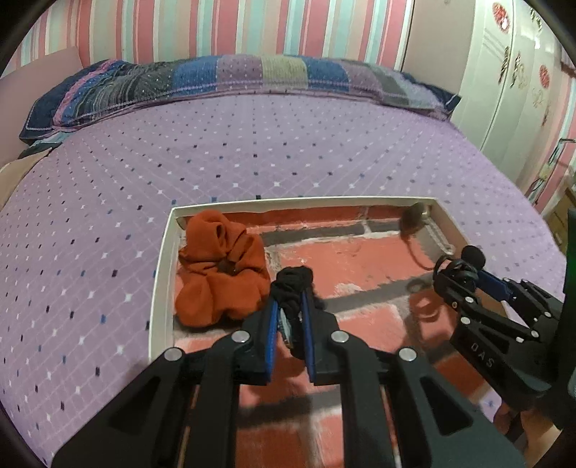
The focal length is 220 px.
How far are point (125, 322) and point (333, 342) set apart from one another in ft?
0.596

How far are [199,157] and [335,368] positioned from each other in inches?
13.81

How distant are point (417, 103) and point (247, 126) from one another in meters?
0.865

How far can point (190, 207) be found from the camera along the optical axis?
200 mm

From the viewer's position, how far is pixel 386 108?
704 millimetres

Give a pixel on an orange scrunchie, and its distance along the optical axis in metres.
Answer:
[219, 266], 0.161 metres

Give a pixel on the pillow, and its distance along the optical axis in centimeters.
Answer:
(230, 79), 61.2 centimeters

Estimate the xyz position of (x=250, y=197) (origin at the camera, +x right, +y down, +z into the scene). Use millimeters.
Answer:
(-47, -47, 265)

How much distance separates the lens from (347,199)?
235 millimetres

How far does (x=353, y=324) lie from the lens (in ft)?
0.565

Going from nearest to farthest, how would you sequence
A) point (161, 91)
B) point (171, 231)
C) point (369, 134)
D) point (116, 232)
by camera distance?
point (171, 231), point (116, 232), point (369, 134), point (161, 91)

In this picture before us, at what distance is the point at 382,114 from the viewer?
2.079ft

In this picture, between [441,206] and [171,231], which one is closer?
[171,231]

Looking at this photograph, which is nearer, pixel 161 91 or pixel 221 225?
pixel 221 225

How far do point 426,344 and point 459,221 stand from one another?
23.4 centimetres

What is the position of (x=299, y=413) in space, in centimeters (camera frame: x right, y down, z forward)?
(0.8, 12.6, 12.0)

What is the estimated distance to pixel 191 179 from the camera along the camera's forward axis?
284 mm

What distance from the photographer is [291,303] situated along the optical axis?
0.110m

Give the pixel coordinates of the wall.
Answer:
[251,28]

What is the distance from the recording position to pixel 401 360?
5.6cm
